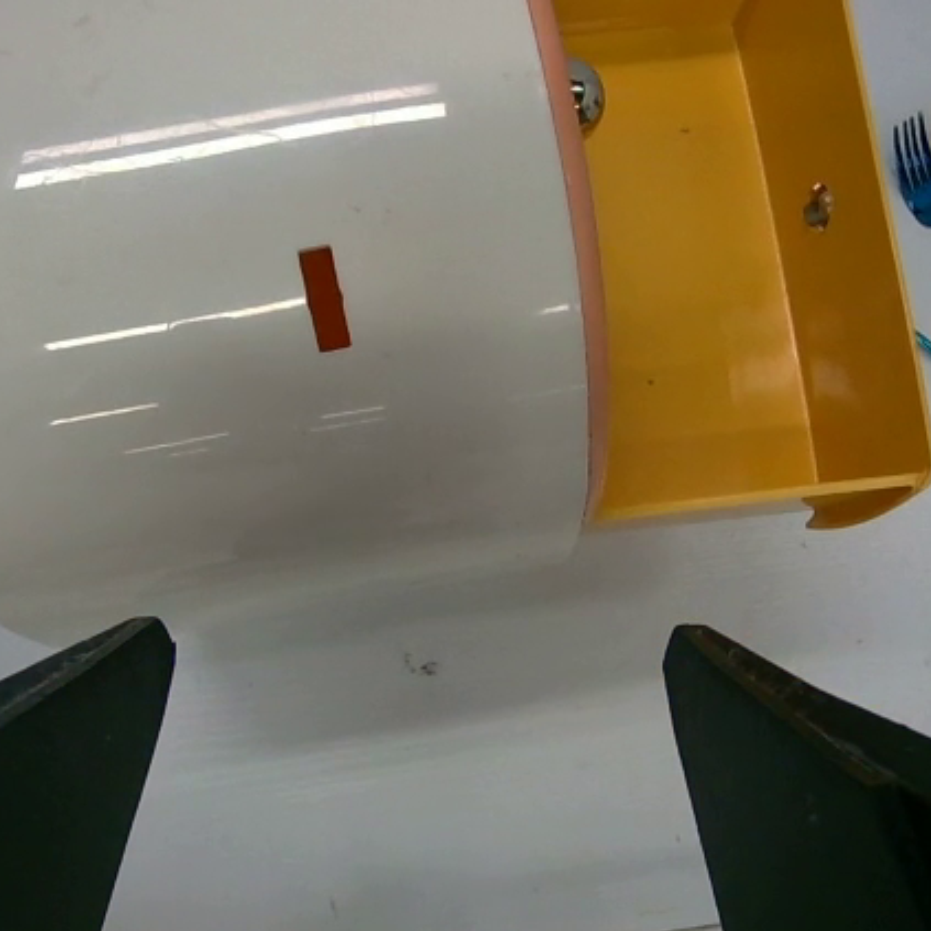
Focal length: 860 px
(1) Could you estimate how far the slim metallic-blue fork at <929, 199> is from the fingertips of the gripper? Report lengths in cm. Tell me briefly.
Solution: Something like 44.2 centimetres.
